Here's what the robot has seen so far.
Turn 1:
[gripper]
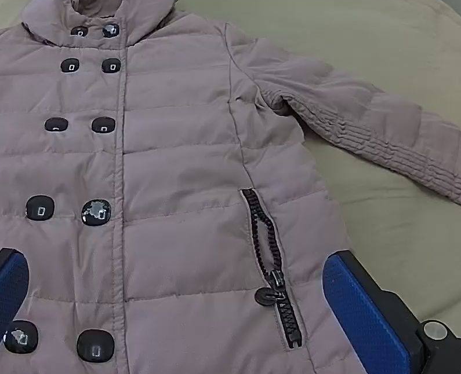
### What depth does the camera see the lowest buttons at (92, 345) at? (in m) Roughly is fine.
0.20m

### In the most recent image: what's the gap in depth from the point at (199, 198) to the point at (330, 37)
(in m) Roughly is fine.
0.26m

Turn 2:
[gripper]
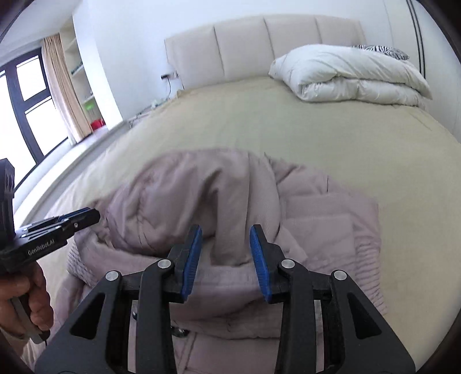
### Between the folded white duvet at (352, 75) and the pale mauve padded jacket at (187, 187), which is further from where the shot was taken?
the folded white duvet

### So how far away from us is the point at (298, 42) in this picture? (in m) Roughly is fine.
0.96m

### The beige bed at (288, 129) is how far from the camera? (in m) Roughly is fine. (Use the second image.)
0.45m

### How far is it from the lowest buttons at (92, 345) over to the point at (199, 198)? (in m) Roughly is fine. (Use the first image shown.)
0.13m

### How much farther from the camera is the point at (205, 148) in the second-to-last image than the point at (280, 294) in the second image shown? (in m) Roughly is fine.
0.24m

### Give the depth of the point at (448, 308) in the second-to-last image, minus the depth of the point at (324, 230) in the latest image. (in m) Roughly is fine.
0.11m

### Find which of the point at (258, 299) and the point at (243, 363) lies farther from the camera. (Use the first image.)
the point at (258, 299)

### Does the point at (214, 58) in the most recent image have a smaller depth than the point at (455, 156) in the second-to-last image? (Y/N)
N

